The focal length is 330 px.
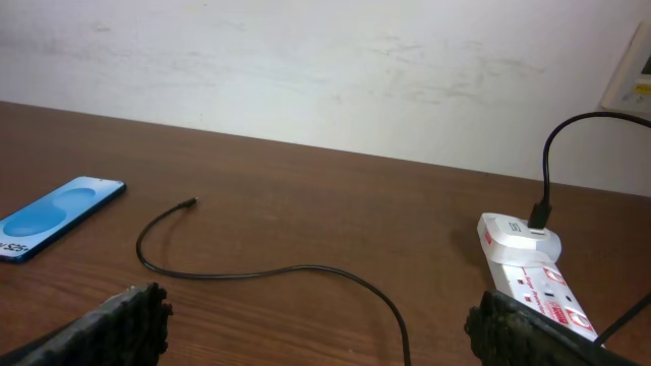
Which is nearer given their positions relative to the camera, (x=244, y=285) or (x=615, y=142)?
(x=244, y=285)

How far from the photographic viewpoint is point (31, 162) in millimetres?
499

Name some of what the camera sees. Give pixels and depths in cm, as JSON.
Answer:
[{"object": "socket", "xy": [529, 266], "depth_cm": 33.6}]

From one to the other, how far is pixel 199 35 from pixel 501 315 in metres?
0.635

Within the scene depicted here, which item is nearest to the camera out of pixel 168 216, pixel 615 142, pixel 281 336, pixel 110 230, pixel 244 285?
pixel 281 336

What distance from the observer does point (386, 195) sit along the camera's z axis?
19.68 inches

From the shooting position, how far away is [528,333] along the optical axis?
71mm

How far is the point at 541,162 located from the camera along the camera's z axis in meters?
0.576

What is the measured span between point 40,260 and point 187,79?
404 millimetres

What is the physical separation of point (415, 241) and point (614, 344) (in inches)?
7.87

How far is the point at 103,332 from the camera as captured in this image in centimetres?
7.0

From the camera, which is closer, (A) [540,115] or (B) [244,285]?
(B) [244,285]

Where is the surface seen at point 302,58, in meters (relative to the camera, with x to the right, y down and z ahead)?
(-0.034, -0.213, 0.568)

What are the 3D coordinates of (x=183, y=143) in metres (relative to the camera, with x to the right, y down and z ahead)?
(-0.256, -0.070, 0.607)

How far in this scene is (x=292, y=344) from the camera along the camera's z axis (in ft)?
0.890

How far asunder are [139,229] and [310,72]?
0.368 metres

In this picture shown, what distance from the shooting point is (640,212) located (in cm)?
51.8

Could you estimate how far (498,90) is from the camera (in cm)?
53.5
